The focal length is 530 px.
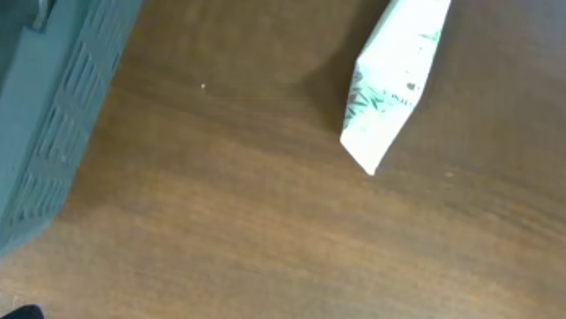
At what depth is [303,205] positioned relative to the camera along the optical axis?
484 millimetres

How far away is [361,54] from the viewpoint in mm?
486

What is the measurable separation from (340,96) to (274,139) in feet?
0.25

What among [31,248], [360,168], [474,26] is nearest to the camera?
[31,248]

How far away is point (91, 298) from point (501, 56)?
451 mm

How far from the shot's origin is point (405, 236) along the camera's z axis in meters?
0.49

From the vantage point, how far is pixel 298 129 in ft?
1.61

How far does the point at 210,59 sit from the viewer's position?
0.48 metres

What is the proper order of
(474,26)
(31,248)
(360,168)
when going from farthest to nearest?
1. (474,26)
2. (360,168)
3. (31,248)

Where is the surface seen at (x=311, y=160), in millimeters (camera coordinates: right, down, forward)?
(27, 1, 489)

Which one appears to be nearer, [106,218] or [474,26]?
[106,218]

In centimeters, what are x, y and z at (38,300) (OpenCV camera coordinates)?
(-19.9, 11.5, 44.5)

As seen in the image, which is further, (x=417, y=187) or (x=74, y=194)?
(x=417, y=187)

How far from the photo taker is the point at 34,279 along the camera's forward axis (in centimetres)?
44.6

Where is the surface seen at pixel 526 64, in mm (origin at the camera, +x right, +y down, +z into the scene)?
(254, -99, 534)

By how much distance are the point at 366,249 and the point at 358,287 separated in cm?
3.5

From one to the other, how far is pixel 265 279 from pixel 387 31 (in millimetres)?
250

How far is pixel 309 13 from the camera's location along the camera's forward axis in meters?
0.51

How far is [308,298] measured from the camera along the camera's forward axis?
0.48 m

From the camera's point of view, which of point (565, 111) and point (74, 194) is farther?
point (565, 111)

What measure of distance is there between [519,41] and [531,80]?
0.04 metres

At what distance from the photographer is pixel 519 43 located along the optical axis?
535 millimetres

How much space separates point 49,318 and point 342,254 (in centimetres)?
25.2
